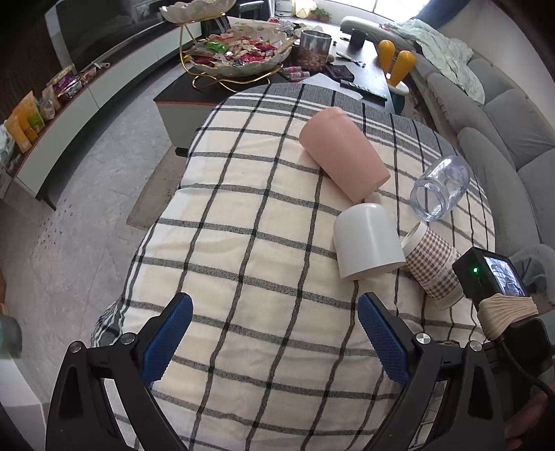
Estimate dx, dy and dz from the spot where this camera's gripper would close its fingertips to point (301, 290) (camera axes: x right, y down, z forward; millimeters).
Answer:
(27, 21, 80)

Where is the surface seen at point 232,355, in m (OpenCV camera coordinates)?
(-0.041, 0.116, 0.181)

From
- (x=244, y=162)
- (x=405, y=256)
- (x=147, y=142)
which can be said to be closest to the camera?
(x=405, y=256)

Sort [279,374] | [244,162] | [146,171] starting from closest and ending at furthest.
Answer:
[279,374] → [244,162] → [146,171]

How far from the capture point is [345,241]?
188 millimetres

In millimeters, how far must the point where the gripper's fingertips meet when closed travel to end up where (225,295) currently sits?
90

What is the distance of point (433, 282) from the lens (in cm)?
18.0

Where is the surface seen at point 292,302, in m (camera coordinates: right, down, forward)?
(0.018, 0.066, 0.206)

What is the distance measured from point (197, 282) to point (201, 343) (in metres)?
0.062

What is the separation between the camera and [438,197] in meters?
0.211

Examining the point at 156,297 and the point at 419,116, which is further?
the point at 419,116

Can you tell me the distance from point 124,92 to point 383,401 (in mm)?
1821

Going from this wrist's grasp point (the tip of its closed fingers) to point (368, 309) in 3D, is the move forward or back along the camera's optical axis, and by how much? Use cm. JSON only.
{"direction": "back", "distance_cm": 3.5}

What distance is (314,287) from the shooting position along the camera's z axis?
0.212 metres

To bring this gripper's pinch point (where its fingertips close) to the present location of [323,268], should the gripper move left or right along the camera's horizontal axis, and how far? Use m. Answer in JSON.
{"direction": "right", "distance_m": 0.051}

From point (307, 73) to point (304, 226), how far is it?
54.3 centimetres

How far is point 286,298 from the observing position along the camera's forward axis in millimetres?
206

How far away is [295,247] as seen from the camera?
0.742ft

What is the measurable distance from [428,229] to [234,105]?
0.338 metres

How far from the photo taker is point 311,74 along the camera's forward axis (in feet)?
1.717

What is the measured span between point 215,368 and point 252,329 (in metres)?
0.057

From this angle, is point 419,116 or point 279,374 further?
point 419,116

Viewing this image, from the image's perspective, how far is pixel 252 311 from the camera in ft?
0.654

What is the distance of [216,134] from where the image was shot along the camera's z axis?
279 mm

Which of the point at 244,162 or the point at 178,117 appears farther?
the point at 178,117

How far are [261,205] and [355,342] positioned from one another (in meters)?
0.183

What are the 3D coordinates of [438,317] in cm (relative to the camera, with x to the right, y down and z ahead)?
(21.3, 10.7, 20.3)
